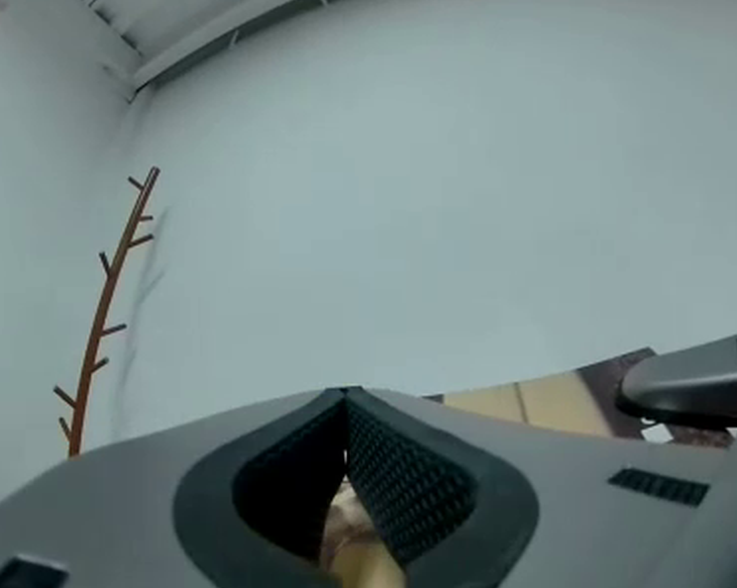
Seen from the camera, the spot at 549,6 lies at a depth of 28.0 inches.
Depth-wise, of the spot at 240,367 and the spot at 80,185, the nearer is the spot at 240,367.
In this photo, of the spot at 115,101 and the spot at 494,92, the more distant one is the spot at 115,101.
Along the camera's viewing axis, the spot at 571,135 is 24.0 inches out.
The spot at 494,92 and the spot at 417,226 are 18.9 inches apart.
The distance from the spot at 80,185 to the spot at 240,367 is 61.5 inches.
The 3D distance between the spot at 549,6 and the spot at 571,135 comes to 26.7 inches.
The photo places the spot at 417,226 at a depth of 26.7 inches.
